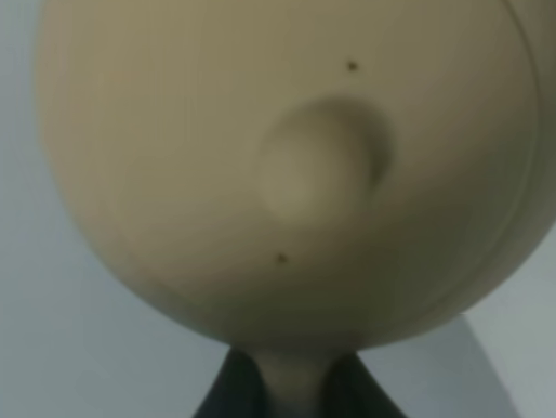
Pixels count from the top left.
Looking through the camera, the point at column 303, row 39 is about 7.9 cm away.
Looking through the camera, the point at column 41, row 263 is about 21.4 cm away.
Looking through the camera, the point at column 239, row 2 is about 7.8 cm away.
Looking through the camera, the point at column 65, row 369 is about 22.5 cm away.
